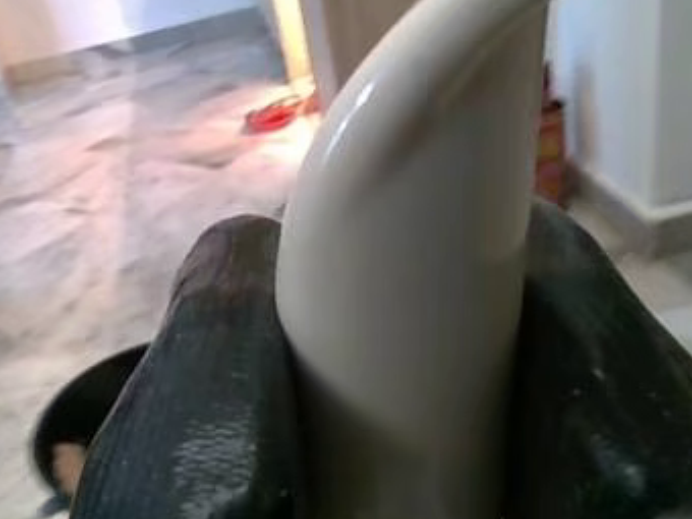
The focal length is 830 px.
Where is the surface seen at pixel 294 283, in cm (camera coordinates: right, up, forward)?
(-0.4, -0.2, 6.7)

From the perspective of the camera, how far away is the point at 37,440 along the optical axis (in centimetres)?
91.5

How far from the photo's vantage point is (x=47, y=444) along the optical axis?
929 millimetres

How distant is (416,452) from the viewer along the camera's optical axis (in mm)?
71

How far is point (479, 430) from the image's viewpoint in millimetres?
72

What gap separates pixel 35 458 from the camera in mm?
895

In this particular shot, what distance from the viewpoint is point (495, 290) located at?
6.6 centimetres

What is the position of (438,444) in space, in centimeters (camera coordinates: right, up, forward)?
(0.8, -1.6, 7.1)

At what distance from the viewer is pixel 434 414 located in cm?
6.9

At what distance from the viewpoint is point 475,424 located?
71 mm

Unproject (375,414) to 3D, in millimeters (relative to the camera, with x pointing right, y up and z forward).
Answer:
(2, -13, 68)

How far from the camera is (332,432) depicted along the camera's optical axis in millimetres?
71
